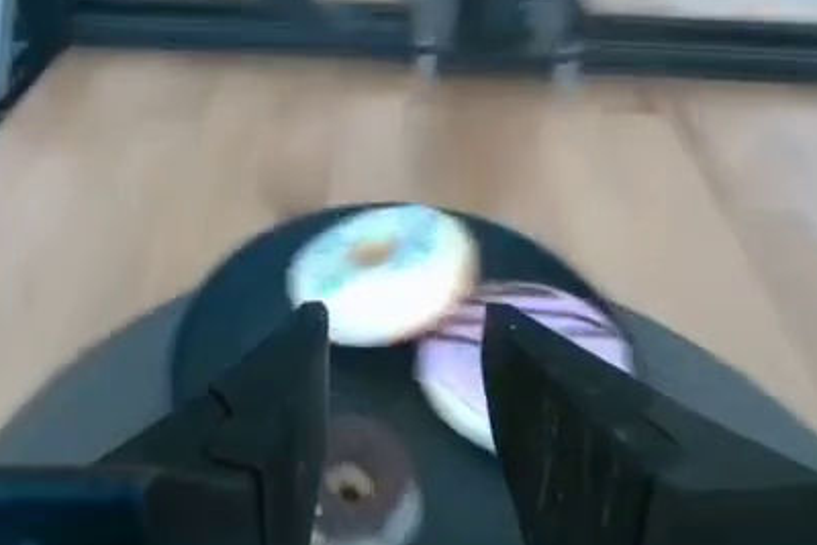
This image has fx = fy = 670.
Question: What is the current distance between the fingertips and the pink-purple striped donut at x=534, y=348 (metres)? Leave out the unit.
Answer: 0.025

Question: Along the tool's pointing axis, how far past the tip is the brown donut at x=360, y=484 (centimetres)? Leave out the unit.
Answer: 9.4

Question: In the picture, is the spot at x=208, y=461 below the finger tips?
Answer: yes

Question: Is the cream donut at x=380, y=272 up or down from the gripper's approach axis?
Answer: down

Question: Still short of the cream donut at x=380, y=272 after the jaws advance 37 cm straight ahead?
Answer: no

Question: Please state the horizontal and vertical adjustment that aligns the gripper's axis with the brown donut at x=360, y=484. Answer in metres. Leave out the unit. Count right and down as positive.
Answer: (-0.003, 0.107)

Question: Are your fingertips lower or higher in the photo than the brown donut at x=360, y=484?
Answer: higher

